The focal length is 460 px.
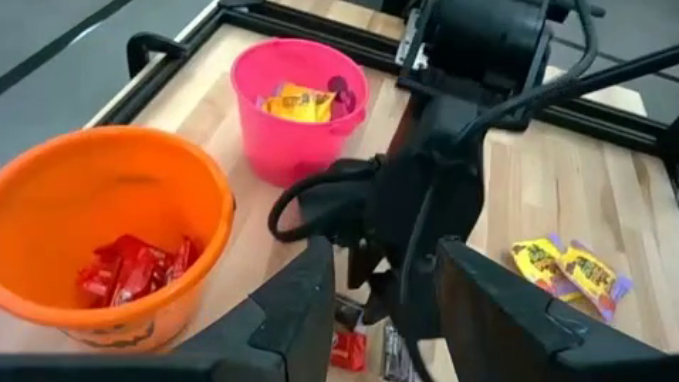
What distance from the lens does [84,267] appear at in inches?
15.54

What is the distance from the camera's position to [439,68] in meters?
0.277

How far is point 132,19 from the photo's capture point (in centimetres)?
209.5

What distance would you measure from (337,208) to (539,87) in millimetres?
146

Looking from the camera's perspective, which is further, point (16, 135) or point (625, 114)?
point (16, 135)

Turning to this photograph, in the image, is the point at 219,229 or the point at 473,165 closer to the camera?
the point at 473,165

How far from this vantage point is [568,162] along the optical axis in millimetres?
655

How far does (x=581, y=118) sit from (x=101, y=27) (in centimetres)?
203.4

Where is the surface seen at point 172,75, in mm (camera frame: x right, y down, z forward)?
(-226, -156, 621)

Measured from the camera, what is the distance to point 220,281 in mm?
444

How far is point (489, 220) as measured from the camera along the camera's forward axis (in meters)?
0.553

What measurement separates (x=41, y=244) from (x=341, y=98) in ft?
1.114

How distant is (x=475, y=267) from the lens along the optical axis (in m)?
0.088

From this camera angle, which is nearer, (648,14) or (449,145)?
(449,145)

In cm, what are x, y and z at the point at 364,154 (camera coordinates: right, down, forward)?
(3.2, -4.8, 59.0)

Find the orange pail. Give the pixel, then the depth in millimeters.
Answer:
(100,202), 393 millimeters

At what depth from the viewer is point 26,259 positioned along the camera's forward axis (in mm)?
335

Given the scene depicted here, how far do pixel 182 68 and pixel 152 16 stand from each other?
1.763 meters
